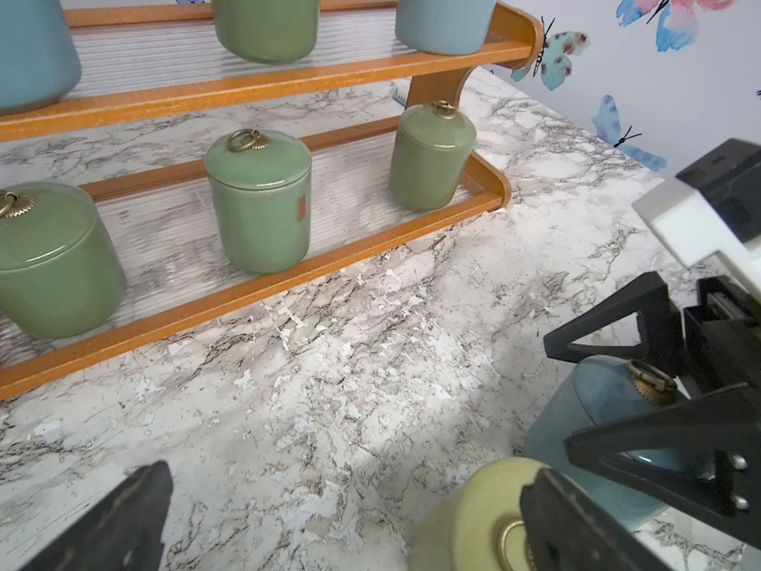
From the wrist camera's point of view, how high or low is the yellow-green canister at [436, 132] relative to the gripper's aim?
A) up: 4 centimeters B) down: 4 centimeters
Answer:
A
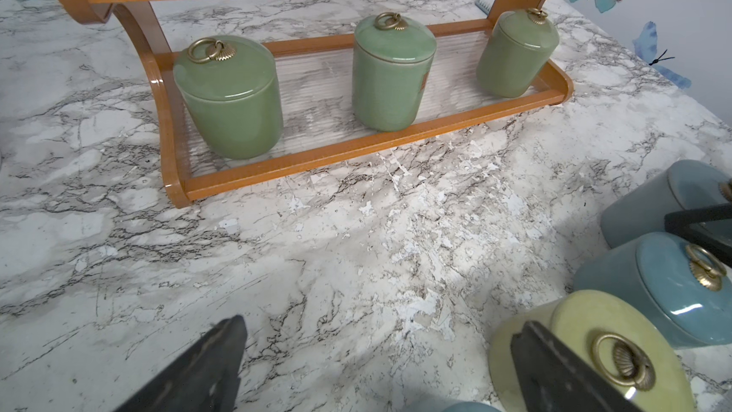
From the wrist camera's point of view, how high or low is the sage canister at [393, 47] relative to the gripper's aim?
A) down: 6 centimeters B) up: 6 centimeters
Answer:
B
